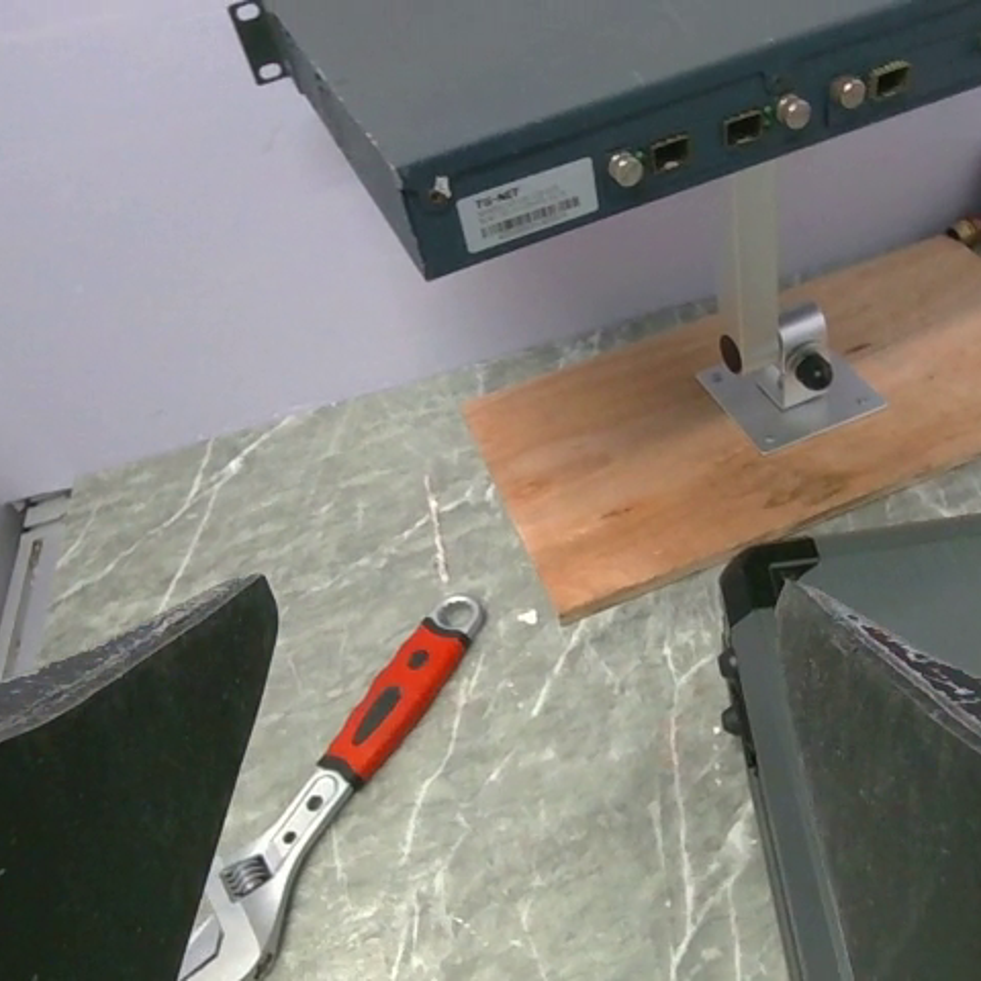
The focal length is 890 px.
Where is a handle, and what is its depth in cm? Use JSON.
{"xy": [399, 695], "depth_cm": 50.3}
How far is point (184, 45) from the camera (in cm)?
53.9
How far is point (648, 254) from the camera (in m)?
0.714
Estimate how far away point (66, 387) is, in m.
0.668
